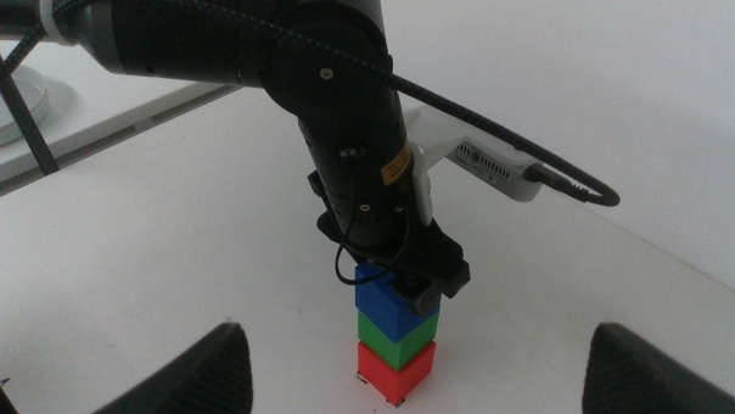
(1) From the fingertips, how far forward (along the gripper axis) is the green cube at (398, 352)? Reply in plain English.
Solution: The approach depth from the fingertips to the green cube at (398, 352) is about 11.0 inches.
